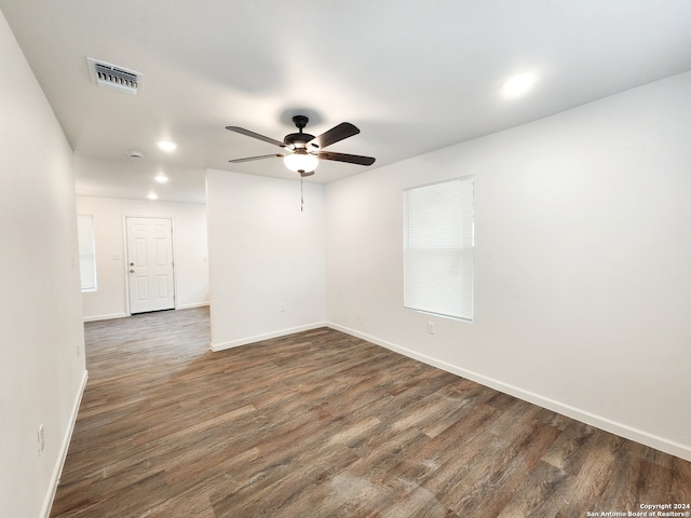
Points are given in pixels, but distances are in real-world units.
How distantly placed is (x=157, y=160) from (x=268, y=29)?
2800mm

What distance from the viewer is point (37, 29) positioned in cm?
139

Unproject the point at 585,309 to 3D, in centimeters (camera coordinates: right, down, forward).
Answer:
(189, 40, 227)

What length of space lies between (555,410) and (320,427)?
1974mm

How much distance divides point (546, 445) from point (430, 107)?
2.61 metres

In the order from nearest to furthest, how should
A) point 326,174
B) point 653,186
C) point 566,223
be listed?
point 653,186, point 566,223, point 326,174

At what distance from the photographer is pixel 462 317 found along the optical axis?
3.11 meters

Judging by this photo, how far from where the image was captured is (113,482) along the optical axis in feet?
5.69

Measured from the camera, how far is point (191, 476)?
1.78 m

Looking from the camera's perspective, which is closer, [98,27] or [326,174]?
[98,27]

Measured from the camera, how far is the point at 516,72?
180 cm

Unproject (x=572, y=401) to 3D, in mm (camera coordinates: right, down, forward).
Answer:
(1851, 1165, 2342)

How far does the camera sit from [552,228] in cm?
242

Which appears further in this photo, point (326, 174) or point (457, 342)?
point (326, 174)

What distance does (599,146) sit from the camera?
2166 mm

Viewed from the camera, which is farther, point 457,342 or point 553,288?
point 457,342

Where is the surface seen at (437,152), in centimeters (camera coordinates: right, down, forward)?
(104, -120, 325)

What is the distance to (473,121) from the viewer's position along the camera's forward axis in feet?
8.21

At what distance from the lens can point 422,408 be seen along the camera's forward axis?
251cm

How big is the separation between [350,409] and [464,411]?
0.97 metres

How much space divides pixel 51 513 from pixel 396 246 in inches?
139

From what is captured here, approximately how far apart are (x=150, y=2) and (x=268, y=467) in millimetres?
2562

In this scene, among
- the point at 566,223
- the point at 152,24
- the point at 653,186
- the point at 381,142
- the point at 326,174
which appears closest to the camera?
the point at 152,24
